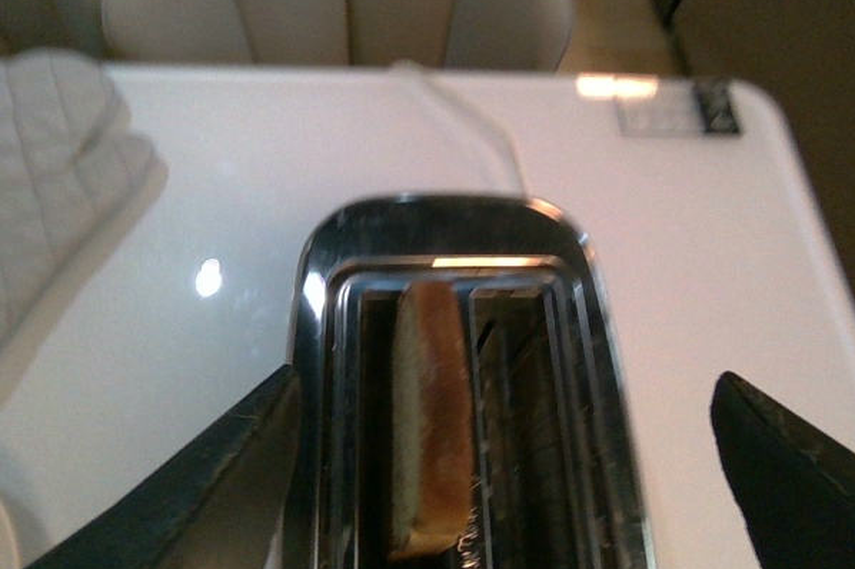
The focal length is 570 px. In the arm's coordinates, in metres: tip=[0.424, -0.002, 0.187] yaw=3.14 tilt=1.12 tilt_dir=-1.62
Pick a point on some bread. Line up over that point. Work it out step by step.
Bread: at (432, 412)
Spot straight below the gripper: (446, 508)
Offset right in the image ~ -0.006 m
Offset up in the image ~ 0.030 m
Image right, in the arm's axes = (cos(yaw), sin(yaw)) = (cos(3.14), sin(3.14)) = (-1.000, 0.002)
Image up, in the arm's axes = (-sin(yaw), cos(yaw)) = (-0.002, -1.000)
Move = offset right * image right + offset up * image up = -0.006 * (-1.000, 0.002) + 0.030 * (-0.002, -1.000) = (0.006, -0.030) m
Target = tip + move = (0.424, -0.002) + (0.006, -0.030) = (0.430, -0.032) m
Distance to move = sqrt(0.006**2 + (-0.030)**2) = 0.031 m
Lined up already (within 0.02 m)? 0.031 >= 0.02, so no
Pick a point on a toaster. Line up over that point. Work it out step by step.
Toaster: at (322, 342)
Spot straight below the gripper: (446, 508)
Offset right in the image ~ -0.055 m
Offset up in the image ~ 0.076 m
Image right, in the arm's axes = (cos(yaw), sin(yaw)) = (cos(3.14), sin(3.14)) = (-1.000, 0.002)
Image up, in the arm's axes = (-sin(yaw), cos(yaw)) = (-0.002, -1.000)
Move = offset right * image right + offset up * image up = -0.055 * (-1.000, 0.002) + 0.076 * (-0.002, -1.000) = (0.055, -0.076) m
Target = tip + move = (0.424, -0.002) + (0.055, -0.076) = (0.479, -0.078) m
Distance to move = sqrt(0.055**2 + (-0.076)**2) = 0.094 m
Lined up already (within 0.02 m)? 0.094 >= 0.02, so no
